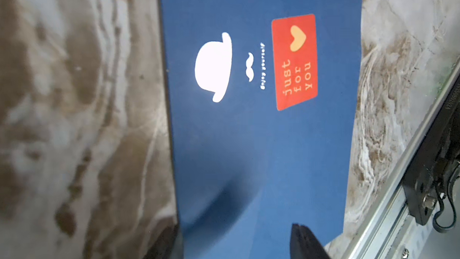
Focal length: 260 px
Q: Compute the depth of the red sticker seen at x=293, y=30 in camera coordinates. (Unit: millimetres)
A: 111 mm from the camera.
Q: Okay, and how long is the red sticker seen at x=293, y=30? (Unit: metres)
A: Around 0.037 m long.
